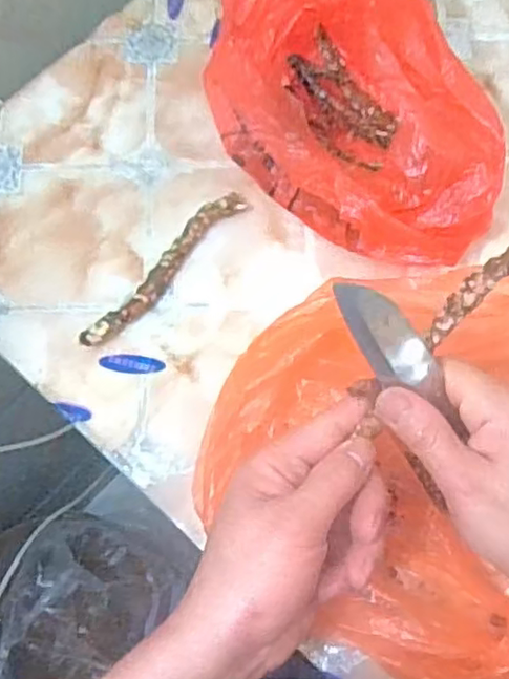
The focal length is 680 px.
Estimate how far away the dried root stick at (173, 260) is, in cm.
43.0
